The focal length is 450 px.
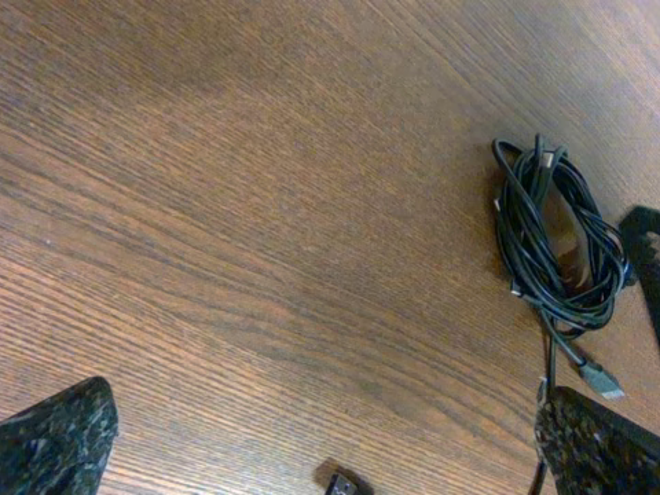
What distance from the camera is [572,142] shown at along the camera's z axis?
0.940 feet

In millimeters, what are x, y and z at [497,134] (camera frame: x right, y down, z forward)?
(97, -66, 256)

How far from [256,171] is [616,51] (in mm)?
290

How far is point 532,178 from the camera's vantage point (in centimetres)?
24.5

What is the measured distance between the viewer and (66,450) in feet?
0.26

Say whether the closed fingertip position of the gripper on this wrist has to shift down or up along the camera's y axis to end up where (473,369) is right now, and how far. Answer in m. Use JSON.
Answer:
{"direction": "down", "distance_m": 0.032}

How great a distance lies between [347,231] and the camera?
20.7 centimetres

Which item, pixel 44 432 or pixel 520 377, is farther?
pixel 520 377

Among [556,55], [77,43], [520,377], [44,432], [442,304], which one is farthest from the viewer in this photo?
[556,55]

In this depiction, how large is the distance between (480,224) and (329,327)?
10.7 cm

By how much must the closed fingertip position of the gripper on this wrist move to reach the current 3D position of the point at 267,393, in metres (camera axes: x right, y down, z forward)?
(-0.027, 0.027, 0.091)

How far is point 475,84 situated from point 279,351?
7.12 inches

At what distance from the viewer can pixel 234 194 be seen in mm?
185

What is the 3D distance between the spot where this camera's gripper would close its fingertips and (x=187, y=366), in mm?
96

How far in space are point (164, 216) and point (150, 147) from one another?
0.03m

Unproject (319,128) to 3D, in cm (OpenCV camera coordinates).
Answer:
(-0.5, -5.4, 20.4)

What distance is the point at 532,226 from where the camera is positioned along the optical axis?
0.24 meters

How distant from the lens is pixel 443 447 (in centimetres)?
22.6

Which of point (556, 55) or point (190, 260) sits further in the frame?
point (556, 55)

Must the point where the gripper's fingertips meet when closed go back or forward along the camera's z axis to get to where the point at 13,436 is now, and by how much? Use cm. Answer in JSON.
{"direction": "back", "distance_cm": 2.8}

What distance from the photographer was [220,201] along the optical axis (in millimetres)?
182

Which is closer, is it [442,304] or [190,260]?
[190,260]

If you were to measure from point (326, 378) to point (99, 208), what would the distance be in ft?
0.38

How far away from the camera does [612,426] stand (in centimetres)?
7.4

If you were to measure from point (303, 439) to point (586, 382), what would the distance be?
0.20 metres

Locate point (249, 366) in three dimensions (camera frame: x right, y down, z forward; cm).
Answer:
(-3.3, 4.9, 18.4)

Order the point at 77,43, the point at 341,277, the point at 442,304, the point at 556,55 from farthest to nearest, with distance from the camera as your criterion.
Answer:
the point at 556,55 → the point at 442,304 → the point at 341,277 → the point at 77,43
